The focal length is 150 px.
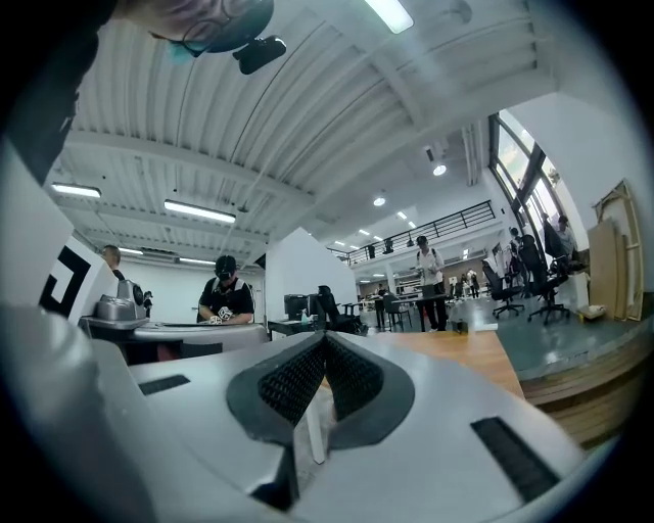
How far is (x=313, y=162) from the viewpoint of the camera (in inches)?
72.84

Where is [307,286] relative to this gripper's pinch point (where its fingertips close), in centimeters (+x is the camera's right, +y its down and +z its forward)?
(-57.5, 75.7, 410.5)

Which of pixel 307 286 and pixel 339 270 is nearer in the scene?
pixel 307 286

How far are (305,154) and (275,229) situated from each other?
201.0 centimetres

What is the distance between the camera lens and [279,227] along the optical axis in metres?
3.235

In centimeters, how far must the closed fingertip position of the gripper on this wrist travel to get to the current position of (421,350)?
104.4

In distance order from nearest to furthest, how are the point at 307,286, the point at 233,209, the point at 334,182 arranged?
the point at 334,182
the point at 233,209
the point at 307,286

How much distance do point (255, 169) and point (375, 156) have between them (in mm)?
1559

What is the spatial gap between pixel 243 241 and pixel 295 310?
7.577 ft

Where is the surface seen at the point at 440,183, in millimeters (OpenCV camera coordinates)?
(4766, -3131, 5290)

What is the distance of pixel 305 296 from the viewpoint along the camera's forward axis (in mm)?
3623

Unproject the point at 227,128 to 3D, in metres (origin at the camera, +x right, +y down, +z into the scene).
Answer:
(-1.060, -1.363, 1.162)

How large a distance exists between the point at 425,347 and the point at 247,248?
478.5 centimetres

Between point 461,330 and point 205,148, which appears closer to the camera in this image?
point 461,330

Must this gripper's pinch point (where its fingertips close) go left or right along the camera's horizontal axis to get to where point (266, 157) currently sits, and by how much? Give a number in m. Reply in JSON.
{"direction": "left", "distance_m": 0.771}

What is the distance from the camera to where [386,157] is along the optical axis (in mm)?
1582

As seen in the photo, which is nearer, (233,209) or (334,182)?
(334,182)

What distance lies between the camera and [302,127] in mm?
1364

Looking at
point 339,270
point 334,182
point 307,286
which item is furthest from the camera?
point 339,270

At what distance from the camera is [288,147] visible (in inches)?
62.58

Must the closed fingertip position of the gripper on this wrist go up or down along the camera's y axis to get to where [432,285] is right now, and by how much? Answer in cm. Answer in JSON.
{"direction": "down", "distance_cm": 32.1}

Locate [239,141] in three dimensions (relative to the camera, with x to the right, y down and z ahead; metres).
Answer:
(-0.984, -1.293, 1.337)

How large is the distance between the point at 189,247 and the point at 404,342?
5.349m

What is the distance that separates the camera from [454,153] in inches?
150.49

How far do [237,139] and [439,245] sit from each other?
688.3cm

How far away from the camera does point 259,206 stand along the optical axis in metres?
2.595

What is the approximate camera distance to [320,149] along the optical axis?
5.433 ft
